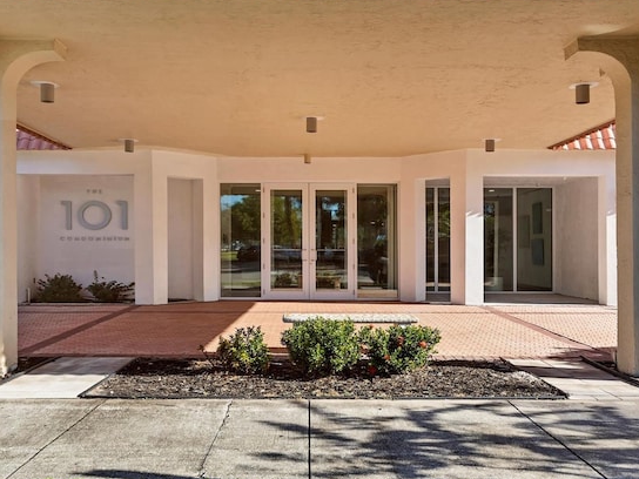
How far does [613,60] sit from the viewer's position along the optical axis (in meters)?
6.16

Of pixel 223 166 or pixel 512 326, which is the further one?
pixel 223 166

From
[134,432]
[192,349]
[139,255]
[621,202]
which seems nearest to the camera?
[134,432]

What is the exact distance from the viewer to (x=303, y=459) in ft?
13.2

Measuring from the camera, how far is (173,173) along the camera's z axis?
13.4 m

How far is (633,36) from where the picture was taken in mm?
6141

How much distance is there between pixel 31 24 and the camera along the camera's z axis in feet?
18.5

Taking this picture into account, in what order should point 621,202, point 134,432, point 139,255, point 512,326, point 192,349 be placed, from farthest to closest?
point 139,255 > point 512,326 > point 192,349 > point 621,202 > point 134,432

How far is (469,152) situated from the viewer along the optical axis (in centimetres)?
1297

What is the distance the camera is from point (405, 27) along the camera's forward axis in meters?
5.63

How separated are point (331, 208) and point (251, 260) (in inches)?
95.8

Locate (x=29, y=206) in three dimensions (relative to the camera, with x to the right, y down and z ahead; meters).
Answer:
(-7.08, -0.82, 13.77)

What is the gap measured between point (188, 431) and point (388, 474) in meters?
1.73

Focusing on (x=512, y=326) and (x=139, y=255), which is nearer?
(x=512, y=326)

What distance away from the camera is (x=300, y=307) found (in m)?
12.9

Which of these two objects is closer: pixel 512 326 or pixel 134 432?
pixel 134 432

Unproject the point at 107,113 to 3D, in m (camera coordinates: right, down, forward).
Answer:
(-3.55, -2.12, 9.43)

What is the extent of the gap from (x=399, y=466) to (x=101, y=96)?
6870 millimetres

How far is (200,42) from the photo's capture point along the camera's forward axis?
602 centimetres

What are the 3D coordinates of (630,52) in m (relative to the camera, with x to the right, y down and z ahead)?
(3.41, -2.05, 6.19)

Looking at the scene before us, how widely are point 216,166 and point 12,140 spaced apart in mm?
7769

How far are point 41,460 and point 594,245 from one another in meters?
13.2

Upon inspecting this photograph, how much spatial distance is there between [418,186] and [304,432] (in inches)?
401
